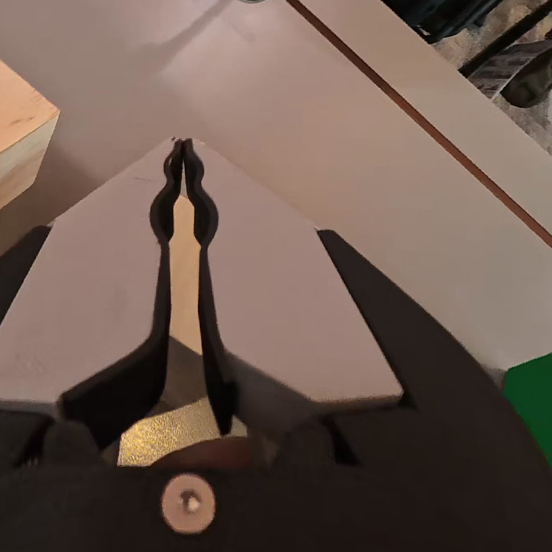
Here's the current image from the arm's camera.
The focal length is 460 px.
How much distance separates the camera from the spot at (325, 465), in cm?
6.4 centimeters
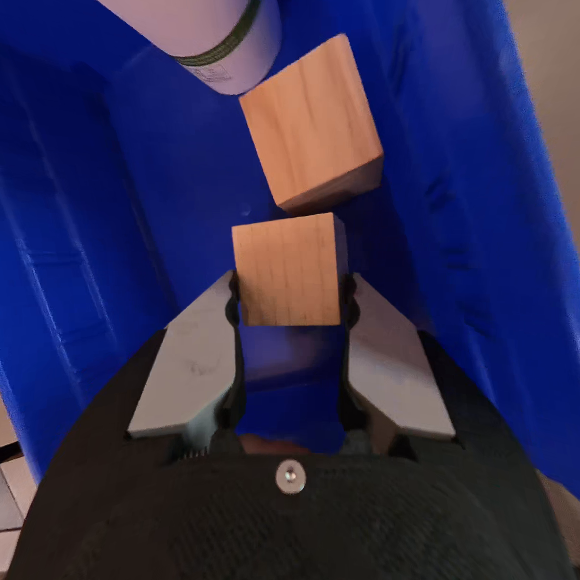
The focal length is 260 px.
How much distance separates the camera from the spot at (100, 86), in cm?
20.4 centimeters
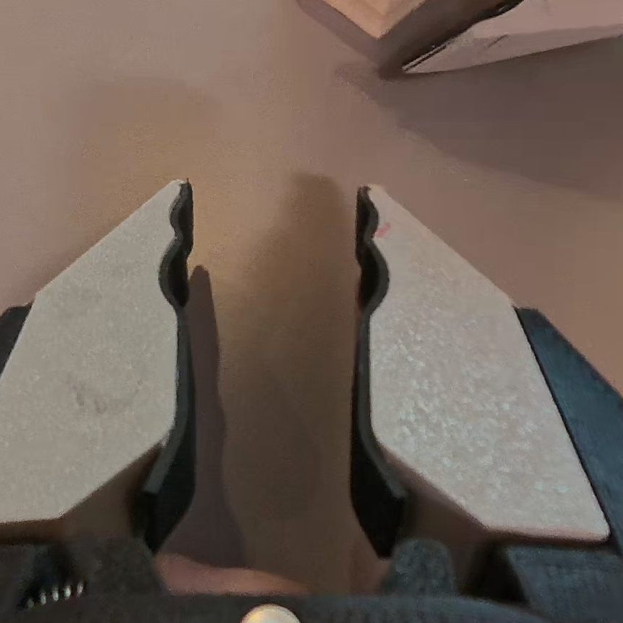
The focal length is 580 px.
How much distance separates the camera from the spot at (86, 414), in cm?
7.6 centimeters
